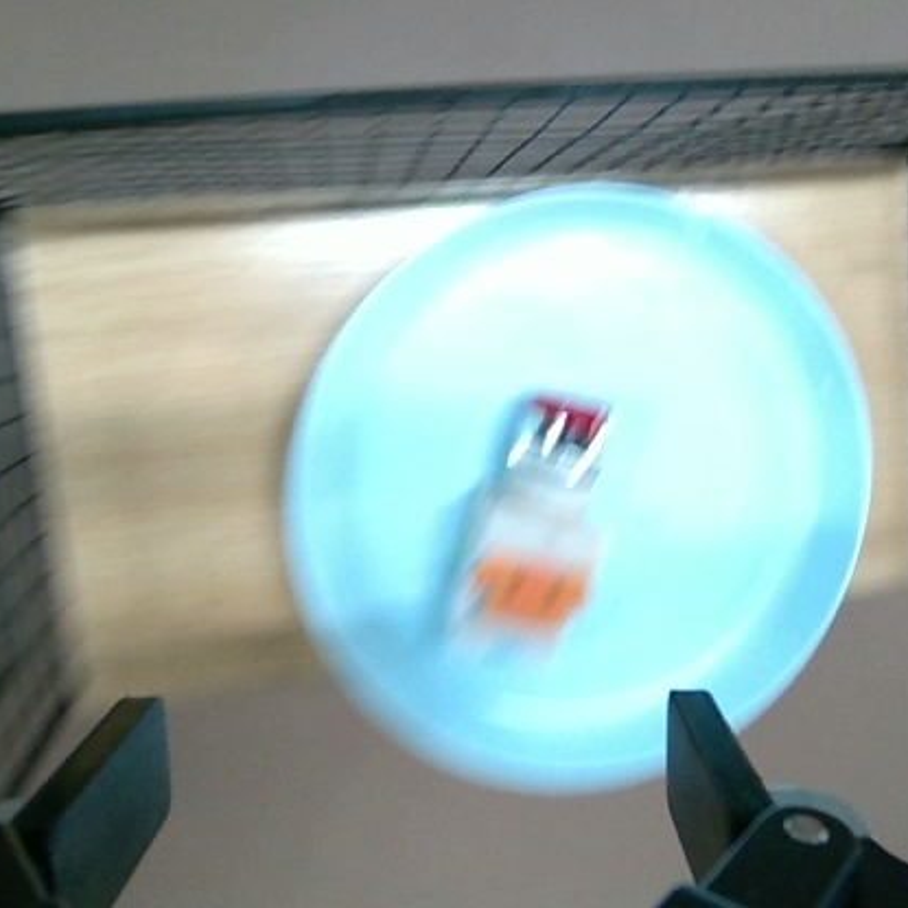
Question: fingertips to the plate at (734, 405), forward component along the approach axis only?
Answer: Still 13.4 centimetres.

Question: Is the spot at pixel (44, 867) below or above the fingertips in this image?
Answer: In the image, the spot at pixel (44, 867) is below the fingertips.

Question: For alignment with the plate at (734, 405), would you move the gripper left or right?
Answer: right

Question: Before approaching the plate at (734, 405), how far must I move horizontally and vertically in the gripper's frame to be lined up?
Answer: Shift 10.0 centimetres right and 4.6 centimetres up.

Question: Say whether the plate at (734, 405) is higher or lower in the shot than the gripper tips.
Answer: The plate at (734, 405) is higher in the shot.

